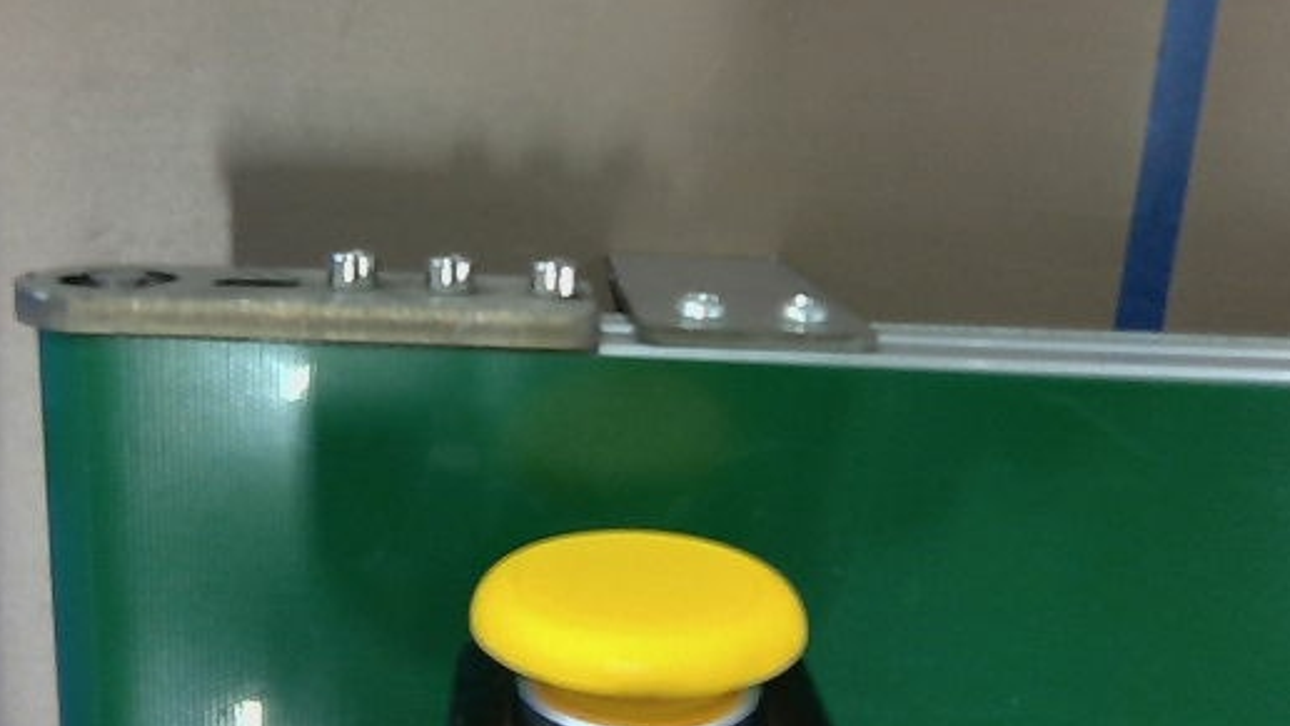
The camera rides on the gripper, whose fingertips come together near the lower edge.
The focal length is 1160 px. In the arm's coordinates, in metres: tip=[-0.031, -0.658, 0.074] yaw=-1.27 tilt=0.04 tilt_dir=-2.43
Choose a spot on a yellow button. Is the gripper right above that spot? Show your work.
Yellow button: pixel (635, 627)
Going straight down, the gripper lands at: (611, 517)
Gap right in the image ≈ -0.003 m
Gap up in the image ≈ 0.025 m (as if seen from straight overhead; perspective puts the point's pixel below the landing spot)
Image right, in the arm's axes = (cos(yaw), sin(yaw)) = (cos(-1.27), sin(-1.27)) = (0.296, -0.955)
Image up, in the arm's axes = (-sin(yaw), cos(yaw)) = (0.955, 0.296)
Move = gap right * image right + gap up * image up = -0.003 * (0.296, -0.955) + 0.025 * (0.955, 0.296) = (0.023, 0.010) m
New position = tip + move = (-0.031, -0.658) + (0.023, 0.010) = (-0.008, -0.648) m
Distance to move = sqrt(0.023^2 + 0.010^2) = 0.025 m
Lined up (within 0.02 m)? 0.025 >= 0.02, so no
